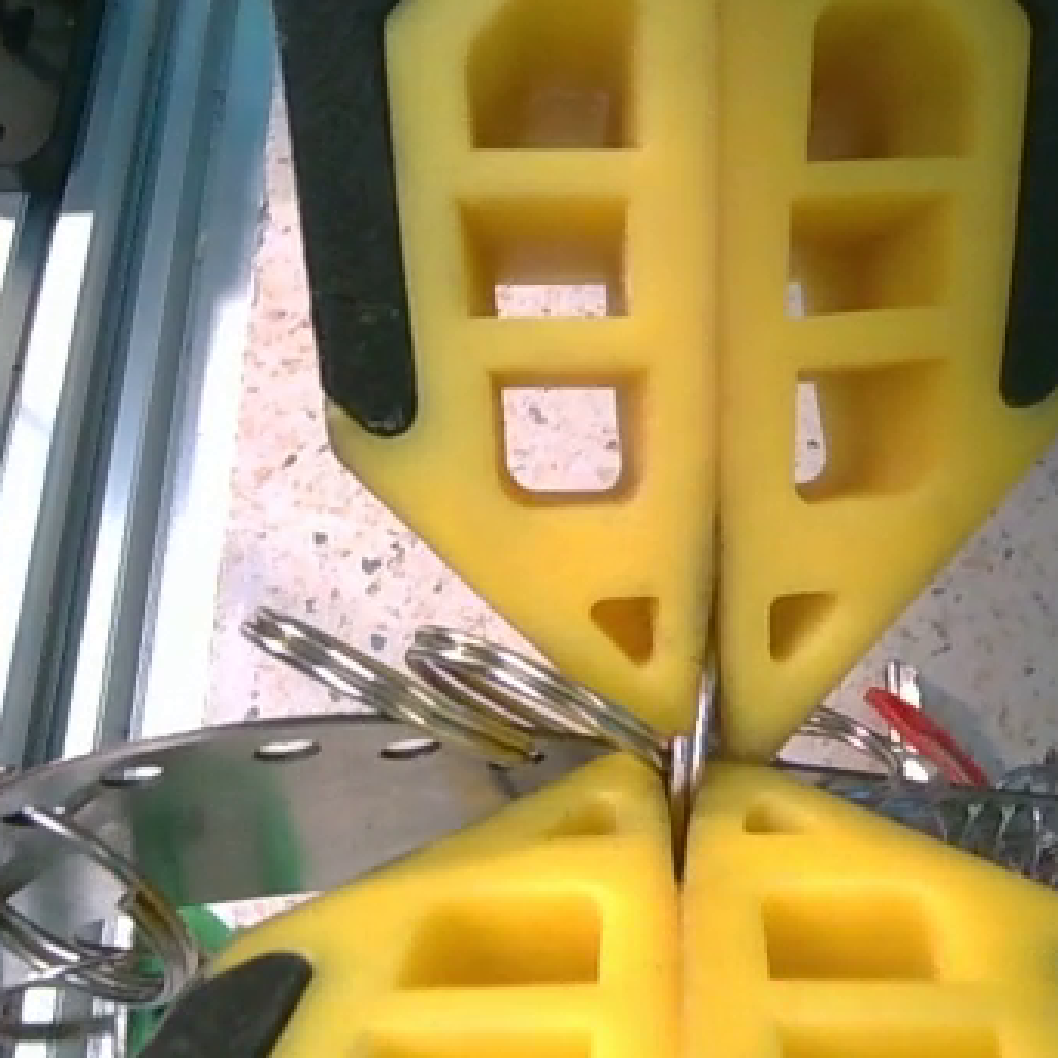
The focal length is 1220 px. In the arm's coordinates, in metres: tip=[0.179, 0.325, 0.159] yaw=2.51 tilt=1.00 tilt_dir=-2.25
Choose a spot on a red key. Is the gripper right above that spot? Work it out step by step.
Red key: pixel (907, 719)
Where the gripper would land: (624, 976)
Gap right in the picture: about 0.056 m
Gap up in the picture: about 0.046 m
Picture right, in the arm's axes = (cos(yaw), sin(yaw)) = (cos(2.51), sin(2.51)) = (-0.807, 0.590)
Picture up, in the arm's axes = (-sin(yaw), cos(yaw)) = (-0.590, -0.807)
Move = gap right * picture right + gap up * picture up = 0.056 * (-0.807, 0.590) + 0.046 * (-0.590, -0.807) = (-0.072, -0.004) m
Target = tip + move = (0.179, 0.325) + (-0.072, -0.004) = (0.107, 0.321) m
Distance to move = sqrt((-0.072)^2 + (-0.004)^2) = 0.072 m
Lined up (within 0.02 m)? 0.072 >= 0.02, so no
